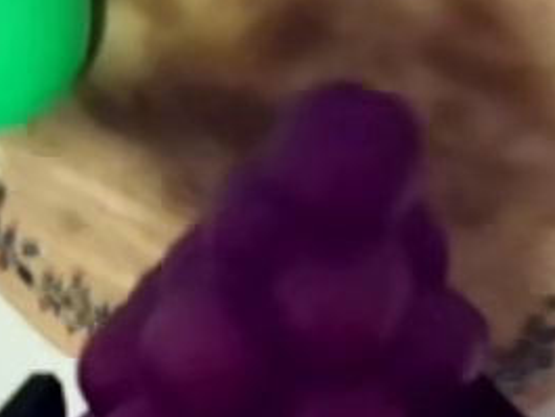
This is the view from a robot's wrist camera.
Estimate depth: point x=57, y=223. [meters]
0.28 m
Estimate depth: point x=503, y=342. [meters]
0.25 m
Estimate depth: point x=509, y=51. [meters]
0.23 m
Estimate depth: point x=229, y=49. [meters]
0.25 m
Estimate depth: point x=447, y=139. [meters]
0.24 m
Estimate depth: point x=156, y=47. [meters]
0.26 m
